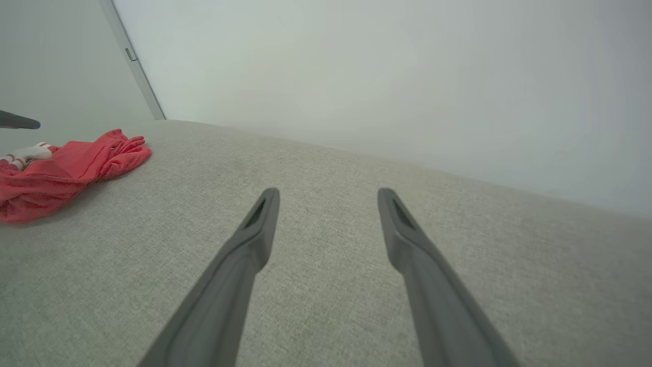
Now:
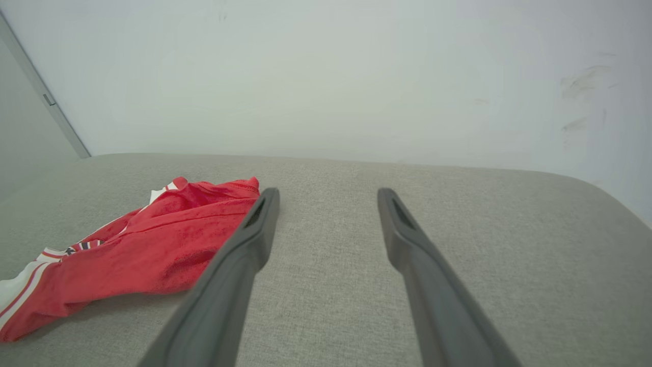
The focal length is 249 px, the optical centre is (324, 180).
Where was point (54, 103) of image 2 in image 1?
[135, 59]
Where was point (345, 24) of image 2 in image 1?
out of view
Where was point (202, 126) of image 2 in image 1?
[277, 99]
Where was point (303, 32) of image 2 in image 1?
out of view
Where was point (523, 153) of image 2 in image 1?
out of view
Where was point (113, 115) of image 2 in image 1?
[188, 77]
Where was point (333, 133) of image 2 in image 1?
[452, 130]
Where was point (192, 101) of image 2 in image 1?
[269, 67]
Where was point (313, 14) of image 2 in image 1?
out of view
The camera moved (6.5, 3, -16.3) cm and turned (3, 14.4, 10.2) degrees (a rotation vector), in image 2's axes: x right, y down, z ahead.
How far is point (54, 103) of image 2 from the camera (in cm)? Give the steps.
Match in image 1: (135, 59)
Lens distortion: too large to triangulate
Depth by eye ≈ 73.3 cm
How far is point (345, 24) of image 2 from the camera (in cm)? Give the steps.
Match in image 1: out of view, so can't triangulate
Depth by eye ≈ 48.3 cm
